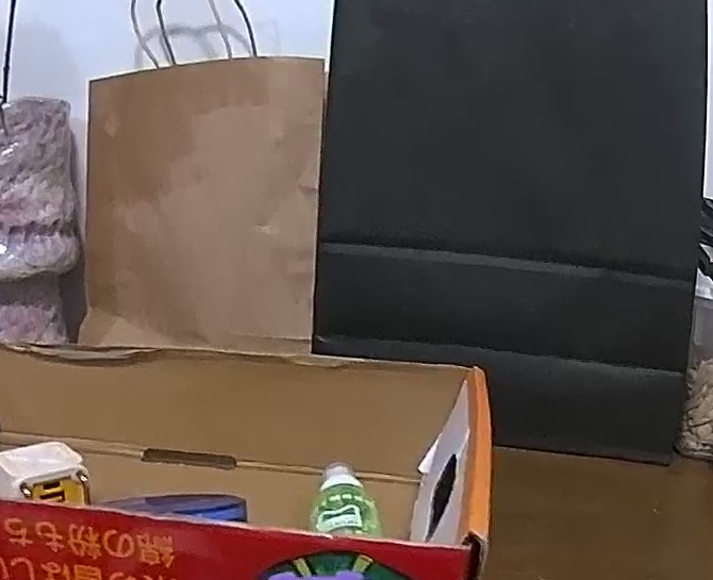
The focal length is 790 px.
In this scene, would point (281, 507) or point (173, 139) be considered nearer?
point (281, 507)

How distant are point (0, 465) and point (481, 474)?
0.238 meters

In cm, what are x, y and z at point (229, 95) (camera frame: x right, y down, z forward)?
(-9.6, -15.5, 60.2)

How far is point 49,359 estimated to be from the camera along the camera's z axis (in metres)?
0.473

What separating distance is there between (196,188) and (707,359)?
15.65 inches

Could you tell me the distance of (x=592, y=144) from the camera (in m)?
0.507

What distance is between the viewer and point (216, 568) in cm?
22.1

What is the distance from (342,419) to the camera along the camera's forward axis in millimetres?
449

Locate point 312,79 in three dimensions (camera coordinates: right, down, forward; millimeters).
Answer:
(-32, -165, 598)

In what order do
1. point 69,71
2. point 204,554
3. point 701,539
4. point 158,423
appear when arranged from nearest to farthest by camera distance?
point 204,554, point 701,539, point 158,423, point 69,71

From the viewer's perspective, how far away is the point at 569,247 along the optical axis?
1.691 feet

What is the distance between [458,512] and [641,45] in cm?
37.3

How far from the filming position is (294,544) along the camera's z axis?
216mm

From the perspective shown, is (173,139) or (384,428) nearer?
(384,428)

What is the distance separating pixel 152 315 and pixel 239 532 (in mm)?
428

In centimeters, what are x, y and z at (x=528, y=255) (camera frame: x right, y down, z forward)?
(11.4, -2.5, 52.2)

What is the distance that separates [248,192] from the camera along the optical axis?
23.49 inches

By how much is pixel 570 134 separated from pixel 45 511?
40.9 cm

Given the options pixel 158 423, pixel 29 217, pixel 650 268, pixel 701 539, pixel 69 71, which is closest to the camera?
pixel 701 539

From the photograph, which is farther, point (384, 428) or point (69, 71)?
point (69, 71)

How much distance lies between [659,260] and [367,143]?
0.208 meters

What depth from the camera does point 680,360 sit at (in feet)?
1.662

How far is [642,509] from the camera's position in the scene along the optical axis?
428 mm
